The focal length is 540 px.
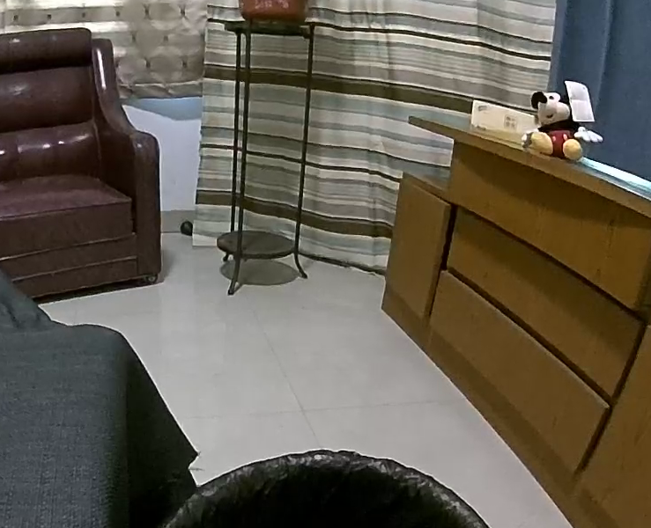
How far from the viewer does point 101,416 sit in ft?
0.78

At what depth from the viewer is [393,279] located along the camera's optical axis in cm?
174.8

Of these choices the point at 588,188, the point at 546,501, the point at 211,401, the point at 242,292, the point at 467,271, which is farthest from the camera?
the point at 242,292

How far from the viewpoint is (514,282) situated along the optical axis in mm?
1210

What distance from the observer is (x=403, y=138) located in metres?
1.95

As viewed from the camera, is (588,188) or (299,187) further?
(299,187)

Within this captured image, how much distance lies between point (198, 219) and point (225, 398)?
117.9 centimetres

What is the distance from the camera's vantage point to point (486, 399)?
1.31 metres

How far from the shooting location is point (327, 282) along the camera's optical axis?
2.02 metres

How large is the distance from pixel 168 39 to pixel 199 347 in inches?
53.98

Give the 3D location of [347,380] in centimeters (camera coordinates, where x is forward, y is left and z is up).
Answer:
(140.6, -6.1, -30.3)

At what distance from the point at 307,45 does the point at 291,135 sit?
0.35m

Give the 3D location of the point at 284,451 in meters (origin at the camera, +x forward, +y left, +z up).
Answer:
(1.105, 0.082, -0.397)

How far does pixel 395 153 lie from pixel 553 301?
1.03 m

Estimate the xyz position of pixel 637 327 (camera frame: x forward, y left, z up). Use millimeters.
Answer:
(867, -575, -75)

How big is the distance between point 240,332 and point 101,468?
1385mm

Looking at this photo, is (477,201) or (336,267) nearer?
(477,201)

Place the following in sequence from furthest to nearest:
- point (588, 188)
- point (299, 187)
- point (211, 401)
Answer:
point (299, 187) → point (211, 401) → point (588, 188)

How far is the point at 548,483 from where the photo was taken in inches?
42.14

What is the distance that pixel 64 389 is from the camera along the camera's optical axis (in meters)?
0.25

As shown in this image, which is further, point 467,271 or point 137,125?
point 137,125

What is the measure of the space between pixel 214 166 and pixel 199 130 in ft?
0.62

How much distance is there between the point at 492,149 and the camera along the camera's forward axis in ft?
3.78
